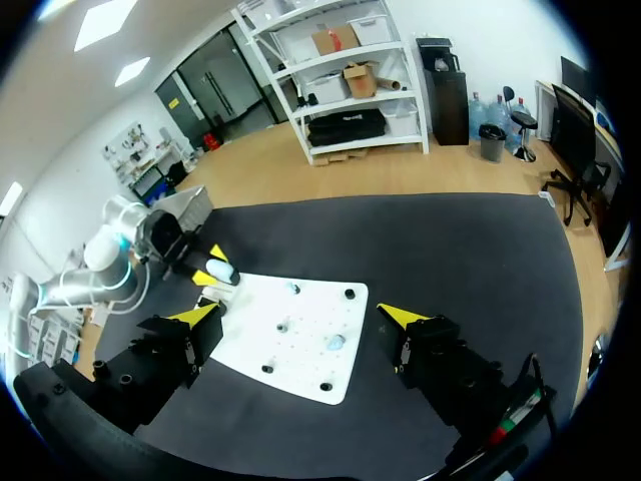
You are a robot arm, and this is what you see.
What distance separates the board near (x=301, y=351) from point (x=310, y=181) (m)? Use a full sentence.
Answer:
The Euclidean distance from the board near (x=301, y=351) to point (x=310, y=181) measures 1.75 meters.
Please determine how far apart point (x=476, y=143) and point (x=290, y=324) are. (Unit: m) Use a full sentence.
Answer:
Between point (x=476, y=143) and point (x=290, y=324), the distance is 2.25 meters.
Point (x=476, y=143) is how far from the camera (m)? Use a full sentence.
Answer:
Point (x=476, y=143) sits 1.42 meters from the camera.
Depth comparison between point (x=290, y=324) and point (x=159, y=85): which is farther? Use a full sentence.
Answer:
Comparing how far point (x=290, y=324) and point (x=159, y=85) are from the camera, the farther is point (x=159, y=85).
In terms of distance from the camera, by what margin does point (x=216, y=153) exceed point (x=439, y=311) (m)? Use a full sentence.
Answer:
The depth offset of point (x=216, y=153) relative to point (x=439, y=311) is 3.62 meters.
From the camera, how far is the board near (x=301, y=351) (m)? Use a full sentence.
Answer:
From the lens, the board near (x=301, y=351) is about 0.24 meters away.
